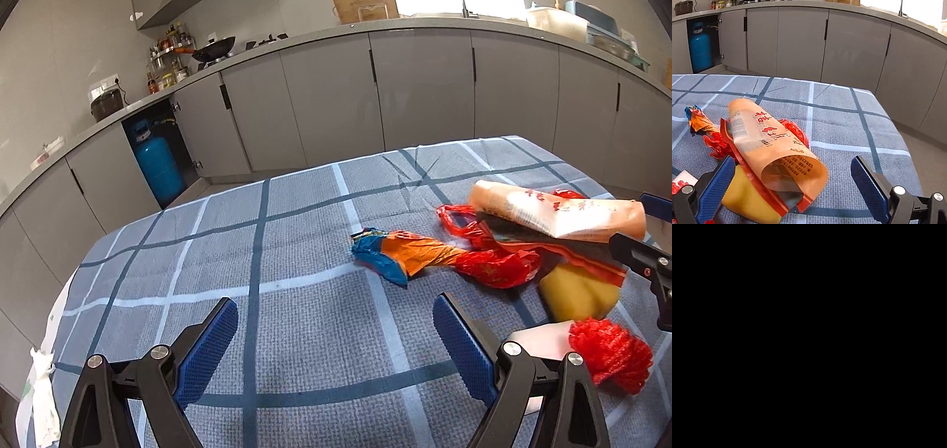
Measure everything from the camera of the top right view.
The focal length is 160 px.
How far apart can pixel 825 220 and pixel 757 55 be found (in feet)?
4.946

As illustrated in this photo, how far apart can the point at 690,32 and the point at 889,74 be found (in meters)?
1.984

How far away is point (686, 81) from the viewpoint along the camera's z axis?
36.7cm

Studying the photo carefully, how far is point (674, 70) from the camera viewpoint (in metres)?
1.115

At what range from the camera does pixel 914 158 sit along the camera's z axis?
875 mm

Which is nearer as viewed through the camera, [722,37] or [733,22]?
[733,22]

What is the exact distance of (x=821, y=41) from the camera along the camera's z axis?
3.498 ft

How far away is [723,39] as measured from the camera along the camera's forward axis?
148.8cm

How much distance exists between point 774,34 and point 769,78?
1.005m

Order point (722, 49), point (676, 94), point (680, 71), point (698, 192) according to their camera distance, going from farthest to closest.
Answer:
point (722, 49) → point (680, 71) → point (676, 94) → point (698, 192)

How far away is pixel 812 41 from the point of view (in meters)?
1.093

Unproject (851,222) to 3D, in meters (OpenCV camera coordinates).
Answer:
(0.050, 0.121, 0.141)

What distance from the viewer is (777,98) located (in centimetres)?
32.6

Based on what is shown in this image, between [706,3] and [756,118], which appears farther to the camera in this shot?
[706,3]

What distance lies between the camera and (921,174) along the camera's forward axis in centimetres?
76.9

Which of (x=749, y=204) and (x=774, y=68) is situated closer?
(x=749, y=204)

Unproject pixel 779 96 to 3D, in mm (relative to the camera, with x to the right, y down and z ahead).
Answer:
(-63, -34, 335)

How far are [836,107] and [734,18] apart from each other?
1.564 meters

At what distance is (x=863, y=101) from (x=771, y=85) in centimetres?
22.0

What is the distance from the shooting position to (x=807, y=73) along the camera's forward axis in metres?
1.247

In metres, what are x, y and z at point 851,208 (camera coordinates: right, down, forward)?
(0.051, 0.110, 0.156)

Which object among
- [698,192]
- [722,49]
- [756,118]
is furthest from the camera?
[722,49]

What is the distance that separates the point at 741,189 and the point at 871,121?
0.850 feet
